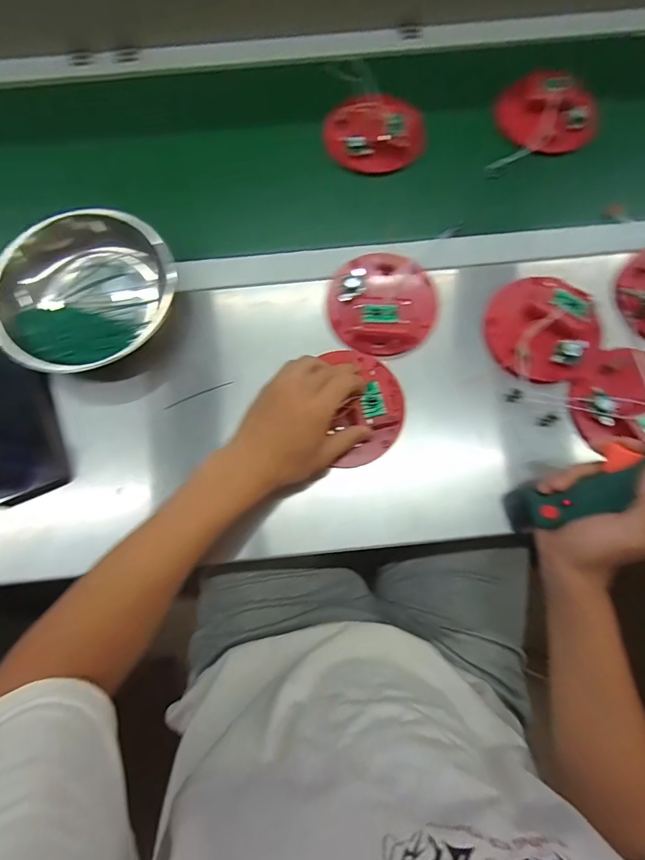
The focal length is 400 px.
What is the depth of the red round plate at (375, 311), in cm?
43.6
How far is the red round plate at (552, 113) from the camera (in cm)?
50.8
